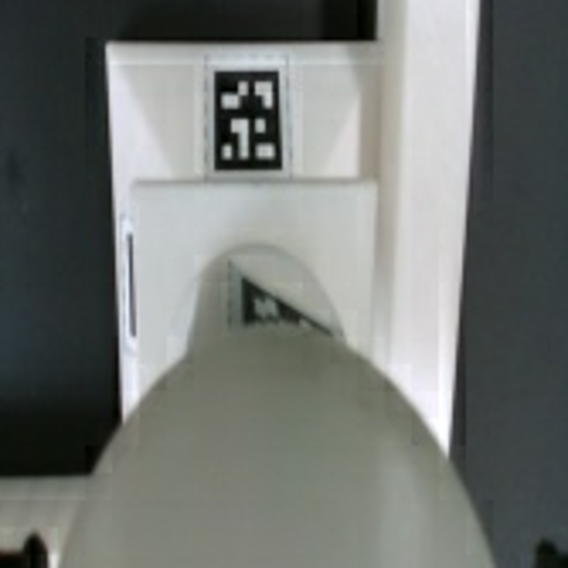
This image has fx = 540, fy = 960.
Along the viewing direction, how far away is the surface at (392, 8)?
6.5 inches
how far is the surface at (178, 232) from the surface at (399, 239) in real life
2.8 inches
Which lies at a shorter distance from the camera: the surface at (178, 232) or the surface at (124, 294)?
The surface at (178, 232)
Give the depth of the surface at (110, 144) relative to the camera.
7.0 inches
Which one's further back, the surface at (399, 239) or the surface at (79, 488)?
The surface at (79, 488)
